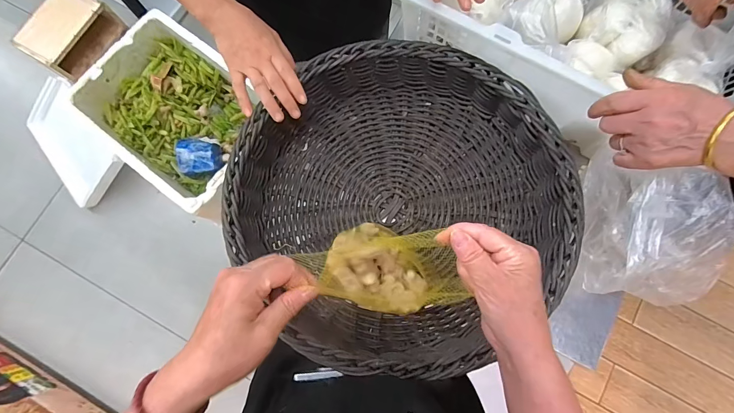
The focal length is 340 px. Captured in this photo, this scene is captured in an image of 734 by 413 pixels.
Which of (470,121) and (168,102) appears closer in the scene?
(470,121)

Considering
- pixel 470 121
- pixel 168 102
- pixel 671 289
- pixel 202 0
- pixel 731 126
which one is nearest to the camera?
pixel 731 126

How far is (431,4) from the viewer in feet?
1.355

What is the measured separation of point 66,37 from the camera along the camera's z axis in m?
1.211

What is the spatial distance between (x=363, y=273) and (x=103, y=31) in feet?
4.989

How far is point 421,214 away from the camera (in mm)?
516

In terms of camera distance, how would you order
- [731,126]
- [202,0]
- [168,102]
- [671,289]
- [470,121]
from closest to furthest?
[731,126] → [671,289] → [202,0] → [470,121] → [168,102]

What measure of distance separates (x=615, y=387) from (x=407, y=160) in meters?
1.273

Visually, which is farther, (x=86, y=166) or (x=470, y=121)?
(x=86, y=166)

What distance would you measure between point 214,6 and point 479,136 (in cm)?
40.4

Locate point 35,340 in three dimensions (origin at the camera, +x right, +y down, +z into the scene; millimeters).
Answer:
(-1287, 522, 1340)

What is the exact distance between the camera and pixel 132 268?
54.95 inches

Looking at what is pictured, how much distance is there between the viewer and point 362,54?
1.550ft

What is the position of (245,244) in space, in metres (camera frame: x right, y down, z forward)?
(-0.159, 0.050, 0.453)

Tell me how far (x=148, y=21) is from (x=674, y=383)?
2.183 m

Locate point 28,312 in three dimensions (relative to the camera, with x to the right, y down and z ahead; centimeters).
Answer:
(-131.7, 41.3, 134.2)

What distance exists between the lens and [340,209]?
1.699ft

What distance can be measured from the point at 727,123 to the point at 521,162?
0.216 m

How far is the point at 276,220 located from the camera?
0.522 metres

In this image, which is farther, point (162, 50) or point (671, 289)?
point (162, 50)

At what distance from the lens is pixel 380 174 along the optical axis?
53.0 cm

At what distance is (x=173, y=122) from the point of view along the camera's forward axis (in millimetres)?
1180

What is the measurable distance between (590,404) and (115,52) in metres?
2.012
